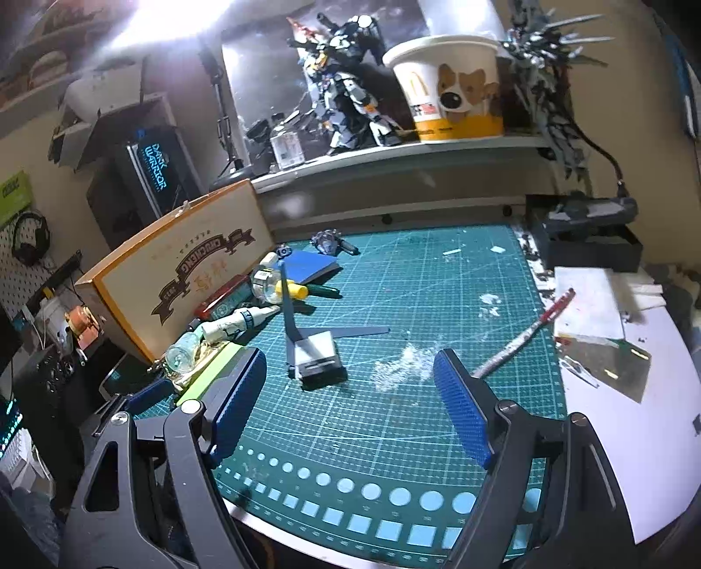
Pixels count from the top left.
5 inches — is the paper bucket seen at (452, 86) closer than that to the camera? no
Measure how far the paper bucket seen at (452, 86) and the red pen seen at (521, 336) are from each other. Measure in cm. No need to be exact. About 29 centimeters.
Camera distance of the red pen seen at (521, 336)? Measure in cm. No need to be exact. I'd estimate 20 centimeters.
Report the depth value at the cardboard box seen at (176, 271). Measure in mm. Its depth is about 330 millimeters.
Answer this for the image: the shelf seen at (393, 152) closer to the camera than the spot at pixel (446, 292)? no
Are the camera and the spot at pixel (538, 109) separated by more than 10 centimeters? yes
